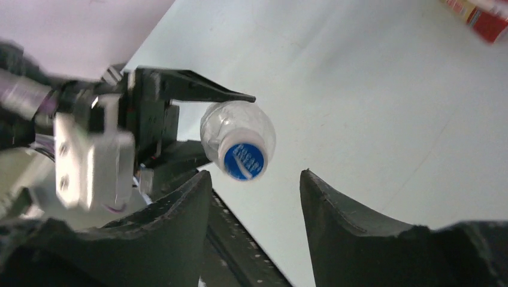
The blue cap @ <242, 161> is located 1.2cm from the end effector's fingertips.
